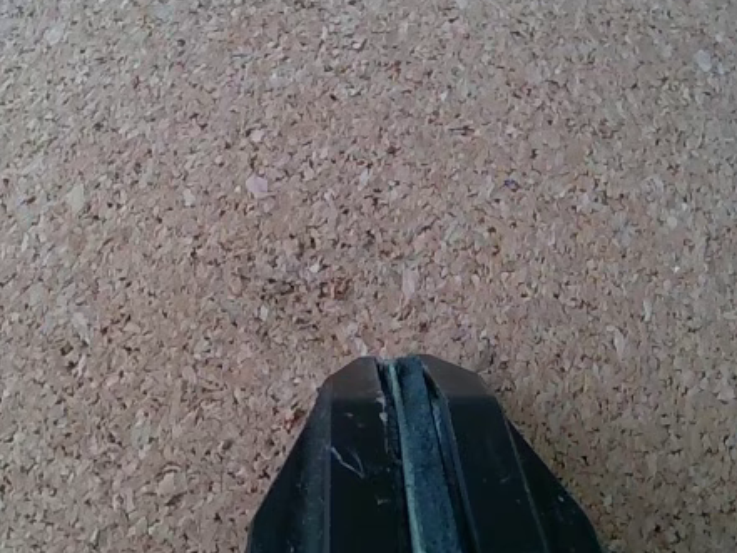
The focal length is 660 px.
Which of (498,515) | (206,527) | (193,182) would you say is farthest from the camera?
(193,182)

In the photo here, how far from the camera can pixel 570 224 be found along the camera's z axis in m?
0.118

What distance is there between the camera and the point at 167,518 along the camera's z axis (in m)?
0.096

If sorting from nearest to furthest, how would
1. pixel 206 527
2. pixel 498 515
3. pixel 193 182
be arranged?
pixel 498 515 < pixel 206 527 < pixel 193 182

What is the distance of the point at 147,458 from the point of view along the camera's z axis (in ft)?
0.327

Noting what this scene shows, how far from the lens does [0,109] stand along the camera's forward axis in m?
0.125

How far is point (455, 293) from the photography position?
112 mm

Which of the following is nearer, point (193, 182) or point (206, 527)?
point (206, 527)

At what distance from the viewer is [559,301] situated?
112mm

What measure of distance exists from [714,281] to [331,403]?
2.88 inches

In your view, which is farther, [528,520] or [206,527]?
[206,527]

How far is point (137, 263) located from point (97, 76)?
4.2 centimetres

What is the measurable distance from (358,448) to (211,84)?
0.086 meters

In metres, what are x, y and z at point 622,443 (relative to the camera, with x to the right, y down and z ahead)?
(0.040, 0.026, 0.103)

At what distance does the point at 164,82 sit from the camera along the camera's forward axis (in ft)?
0.420

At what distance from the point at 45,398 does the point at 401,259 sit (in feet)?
0.208

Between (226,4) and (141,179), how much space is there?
0.140ft

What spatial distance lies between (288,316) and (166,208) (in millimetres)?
31

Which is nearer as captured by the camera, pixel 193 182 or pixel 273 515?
pixel 273 515

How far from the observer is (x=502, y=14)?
0.445 ft

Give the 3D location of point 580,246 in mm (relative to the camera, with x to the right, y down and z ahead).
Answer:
(36, -5, 116)

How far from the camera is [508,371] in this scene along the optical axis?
10.7cm

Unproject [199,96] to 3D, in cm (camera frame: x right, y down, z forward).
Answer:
(-3.2, -3.4, 12.7)
